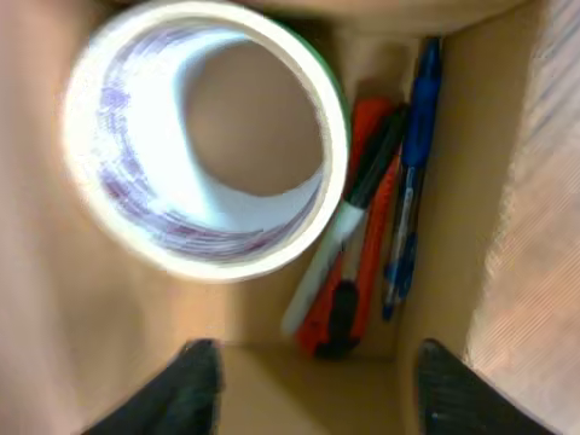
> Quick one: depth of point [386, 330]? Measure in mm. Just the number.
229
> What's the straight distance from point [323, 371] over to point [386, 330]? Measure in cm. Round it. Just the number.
4
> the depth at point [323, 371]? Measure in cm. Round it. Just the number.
23
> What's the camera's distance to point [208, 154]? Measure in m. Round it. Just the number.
0.21
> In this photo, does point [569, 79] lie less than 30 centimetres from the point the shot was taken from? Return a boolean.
true
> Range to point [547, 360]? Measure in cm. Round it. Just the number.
22
